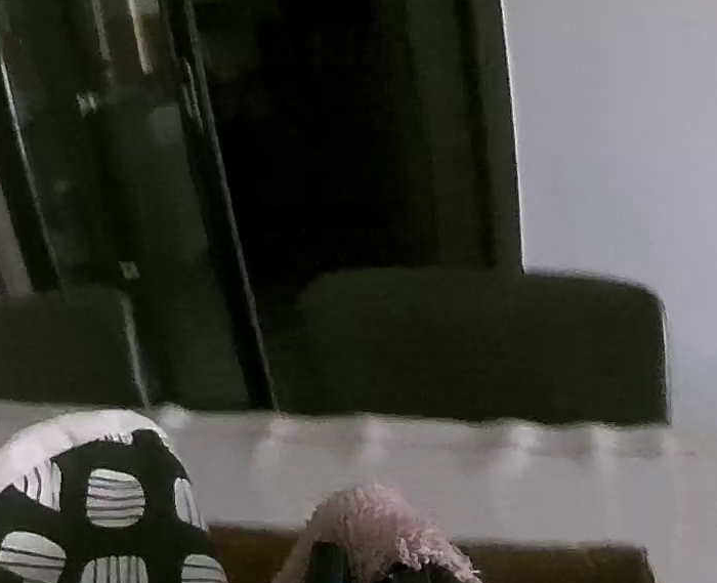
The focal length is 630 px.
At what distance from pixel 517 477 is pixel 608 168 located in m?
0.913

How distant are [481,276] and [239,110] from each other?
3.630 ft

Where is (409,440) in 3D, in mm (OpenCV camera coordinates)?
(45, 130, 544)

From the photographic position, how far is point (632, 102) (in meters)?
1.135

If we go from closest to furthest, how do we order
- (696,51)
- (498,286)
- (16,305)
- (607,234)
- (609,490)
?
(609,490) < (498,286) < (16,305) < (696,51) < (607,234)

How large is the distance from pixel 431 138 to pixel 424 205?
0.166 meters

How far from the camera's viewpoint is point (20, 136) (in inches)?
66.05

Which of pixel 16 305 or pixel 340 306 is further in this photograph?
pixel 16 305

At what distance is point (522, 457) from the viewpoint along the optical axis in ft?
1.639

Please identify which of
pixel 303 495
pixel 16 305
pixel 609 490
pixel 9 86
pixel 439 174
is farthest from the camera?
pixel 9 86

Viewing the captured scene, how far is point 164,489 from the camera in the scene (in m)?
0.156

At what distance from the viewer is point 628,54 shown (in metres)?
1.100

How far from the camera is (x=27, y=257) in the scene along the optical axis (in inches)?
72.18

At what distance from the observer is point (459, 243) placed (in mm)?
1524

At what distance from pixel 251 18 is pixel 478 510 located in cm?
132.3

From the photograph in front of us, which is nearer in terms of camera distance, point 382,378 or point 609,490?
point 609,490

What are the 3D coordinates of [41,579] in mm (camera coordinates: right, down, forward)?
(-74, 63, 121)

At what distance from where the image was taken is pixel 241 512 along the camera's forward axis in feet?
1.590

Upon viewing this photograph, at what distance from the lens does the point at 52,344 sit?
0.729 m

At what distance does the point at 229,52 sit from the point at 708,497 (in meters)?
1.412

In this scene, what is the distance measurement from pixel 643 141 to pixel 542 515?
970 mm

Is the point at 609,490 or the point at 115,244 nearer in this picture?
the point at 609,490

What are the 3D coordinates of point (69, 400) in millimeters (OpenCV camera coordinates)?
(-363, 126, 724)
